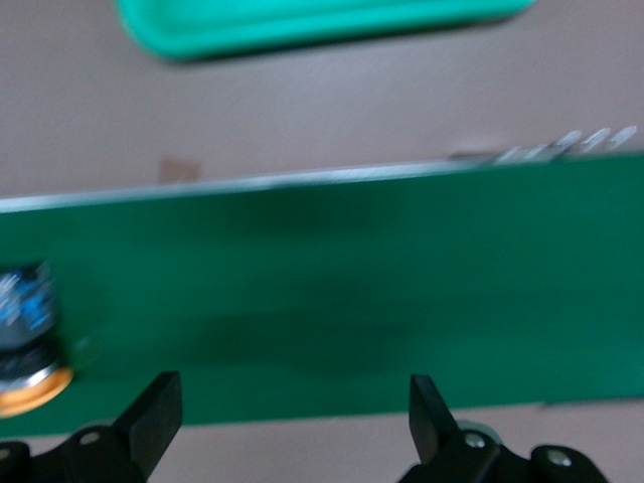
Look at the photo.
1. Measured only along the gripper's pointing direction, how far away from the fingertips is the green tray at (175,29), in centimetres? Just the number.
9.3
2. My fingers vs the green tray at (175,29): how far apart, left to right, in centimetres? Just the number. Positive means right.
-7.9
